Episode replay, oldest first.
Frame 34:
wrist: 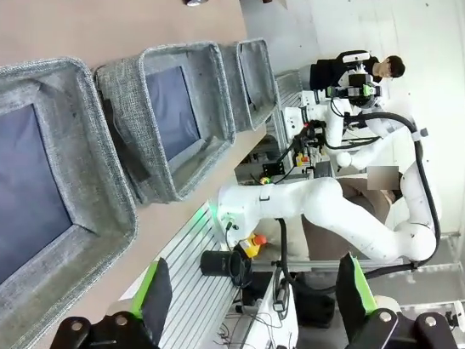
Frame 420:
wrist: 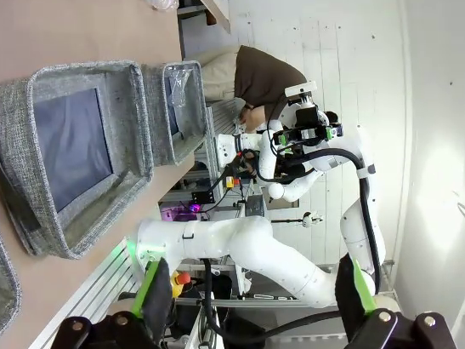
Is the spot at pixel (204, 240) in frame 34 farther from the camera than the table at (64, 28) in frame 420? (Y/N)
Y.
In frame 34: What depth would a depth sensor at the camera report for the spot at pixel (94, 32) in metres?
0.389 m.
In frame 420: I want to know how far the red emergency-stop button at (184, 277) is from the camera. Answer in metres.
0.997 m.
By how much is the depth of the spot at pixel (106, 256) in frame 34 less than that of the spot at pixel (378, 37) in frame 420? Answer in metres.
2.511 m.
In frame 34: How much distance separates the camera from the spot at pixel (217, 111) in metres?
0.648 m.
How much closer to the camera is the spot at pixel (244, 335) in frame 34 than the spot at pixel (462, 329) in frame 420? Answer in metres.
1.086 m.
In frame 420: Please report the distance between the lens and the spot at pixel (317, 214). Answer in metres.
3.593 m.
